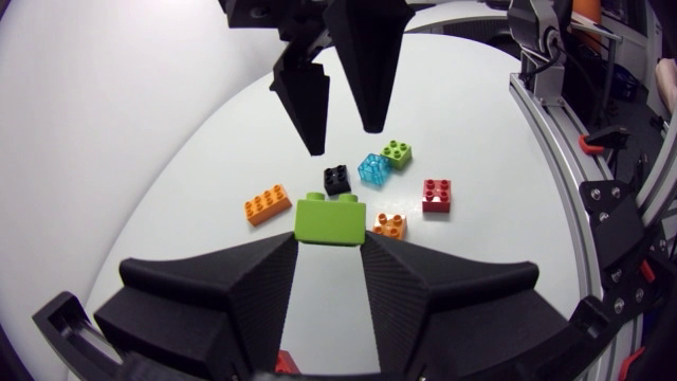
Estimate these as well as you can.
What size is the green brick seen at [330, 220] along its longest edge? 1.3 inches
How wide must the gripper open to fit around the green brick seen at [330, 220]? 0.8 inches
